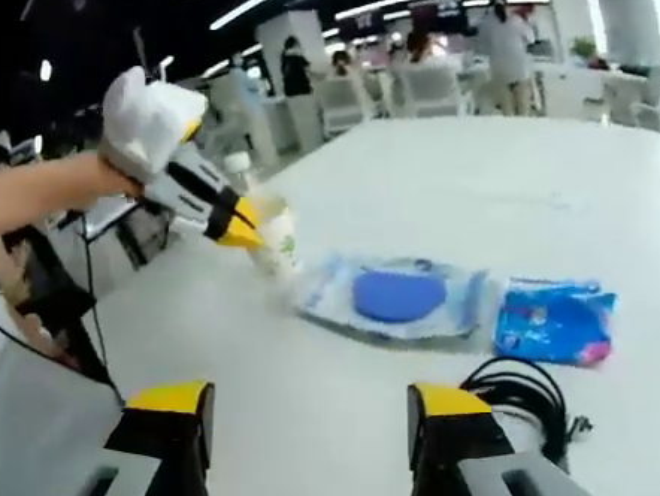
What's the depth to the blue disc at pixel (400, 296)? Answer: 34.0 centimetres.
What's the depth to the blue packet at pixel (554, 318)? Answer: 24.7 centimetres.
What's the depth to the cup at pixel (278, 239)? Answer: 31.6 centimetres.
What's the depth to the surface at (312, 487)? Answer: 19.3 centimetres.
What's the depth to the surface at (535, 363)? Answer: 22.8 centimetres.
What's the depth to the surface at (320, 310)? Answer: 35.7 centimetres.
